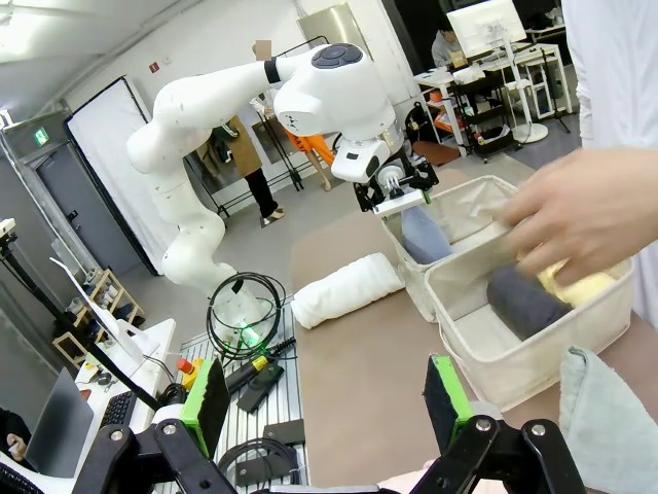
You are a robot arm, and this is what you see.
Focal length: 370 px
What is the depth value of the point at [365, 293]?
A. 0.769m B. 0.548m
A

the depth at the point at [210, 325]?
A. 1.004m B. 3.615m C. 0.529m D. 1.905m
A

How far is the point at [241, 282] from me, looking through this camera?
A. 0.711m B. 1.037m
B

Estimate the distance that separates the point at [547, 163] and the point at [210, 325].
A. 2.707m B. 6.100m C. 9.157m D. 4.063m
A

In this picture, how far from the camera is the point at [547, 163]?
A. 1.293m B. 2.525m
B

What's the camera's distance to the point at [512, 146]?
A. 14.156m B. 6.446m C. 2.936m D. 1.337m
C

